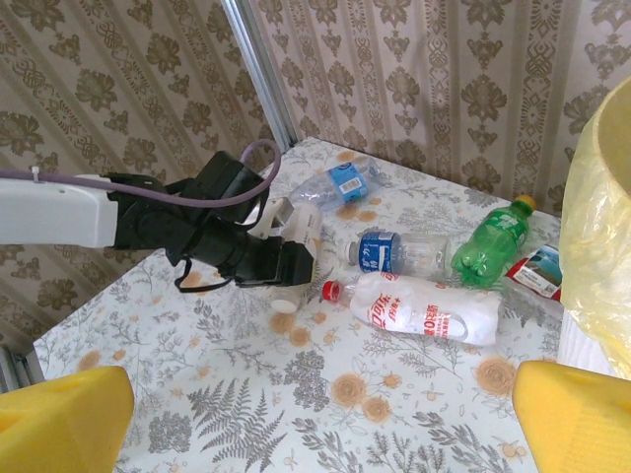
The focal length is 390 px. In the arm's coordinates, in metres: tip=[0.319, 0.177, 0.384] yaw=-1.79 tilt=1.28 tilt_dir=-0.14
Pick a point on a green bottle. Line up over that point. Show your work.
Green bottle: pixel (483, 258)
Where the gripper would land: below the picture
Offset right in the picture: about 0.138 m
Offset up in the picture: about 0.296 m
Picture right, in the arm's axes = (cos(yaw), sin(yaw)) = (cos(-1.79), sin(-1.79)) = (-0.217, -0.976)
Picture up, in the arm's axes = (-sin(yaw), cos(yaw)) = (0.976, -0.217)
Move = offset right * picture right + offset up * picture up = 0.138 * (-0.217, -0.976) + 0.296 * (0.976, -0.217) = (0.259, -0.199) m
Goal = tip + move = (0.319, 0.177) + (0.259, -0.199) = (0.578, -0.022) m
Distance to move = sqrt(0.259^2 + (-0.199)^2) = 0.327 m
Lined up before the move (within 0.02 m)? 0.327 >= 0.02, so no
